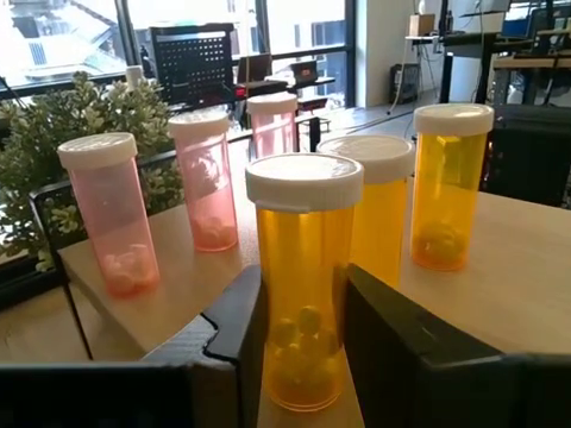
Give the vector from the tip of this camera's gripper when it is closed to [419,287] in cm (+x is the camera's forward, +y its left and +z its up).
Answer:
(3.4, -4.4, -0.8)

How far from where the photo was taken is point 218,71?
2.177 meters

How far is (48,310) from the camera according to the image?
385 mm

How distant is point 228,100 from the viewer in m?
2.285

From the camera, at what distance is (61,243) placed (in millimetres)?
251

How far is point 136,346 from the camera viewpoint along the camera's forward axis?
0.129 meters

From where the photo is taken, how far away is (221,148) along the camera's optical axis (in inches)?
6.57

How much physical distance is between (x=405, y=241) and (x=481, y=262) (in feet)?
0.104

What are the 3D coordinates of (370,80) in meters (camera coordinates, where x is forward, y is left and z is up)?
(5.036, -1.092, 1.730)

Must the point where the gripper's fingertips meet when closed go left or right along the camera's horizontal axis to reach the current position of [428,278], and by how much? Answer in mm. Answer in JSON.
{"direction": "right", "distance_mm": 49}

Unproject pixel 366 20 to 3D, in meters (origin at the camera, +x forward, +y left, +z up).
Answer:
(4.708, -0.981, 2.344)

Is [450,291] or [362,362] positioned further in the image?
[450,291]

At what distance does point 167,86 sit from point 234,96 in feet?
1.500

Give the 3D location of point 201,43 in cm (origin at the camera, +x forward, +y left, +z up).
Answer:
(204.4, 45.2, 91.6)

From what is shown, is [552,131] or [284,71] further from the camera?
[284,71]

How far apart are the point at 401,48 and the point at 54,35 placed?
414.9 centimetres

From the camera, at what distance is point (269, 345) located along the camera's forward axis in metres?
0.094

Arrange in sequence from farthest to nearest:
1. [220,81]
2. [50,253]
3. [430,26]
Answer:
[430,26] → [220,81] → [50,253]

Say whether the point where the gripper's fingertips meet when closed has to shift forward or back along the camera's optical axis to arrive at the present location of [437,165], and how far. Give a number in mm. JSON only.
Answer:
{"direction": "forward", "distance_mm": 33}

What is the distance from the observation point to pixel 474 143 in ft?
0.446

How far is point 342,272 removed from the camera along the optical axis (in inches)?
3.48

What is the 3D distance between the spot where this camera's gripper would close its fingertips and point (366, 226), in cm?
2.5

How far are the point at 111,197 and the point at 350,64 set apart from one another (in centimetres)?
532.9

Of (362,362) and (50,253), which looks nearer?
(362,362)

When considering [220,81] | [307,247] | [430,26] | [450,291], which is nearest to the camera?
[307,247]

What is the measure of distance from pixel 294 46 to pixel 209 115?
4.664 metres

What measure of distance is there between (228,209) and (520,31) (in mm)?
3482
